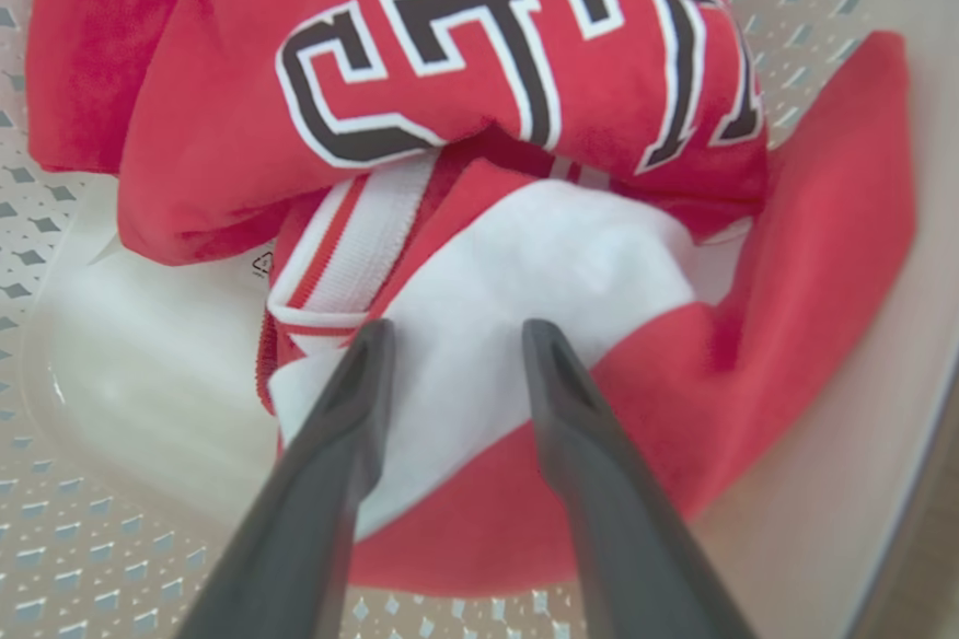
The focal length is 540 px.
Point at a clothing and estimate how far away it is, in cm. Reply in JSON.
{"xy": [409, 76], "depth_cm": 9.8}
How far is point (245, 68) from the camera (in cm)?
11.9
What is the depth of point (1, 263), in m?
0.16
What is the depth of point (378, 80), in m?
0.10
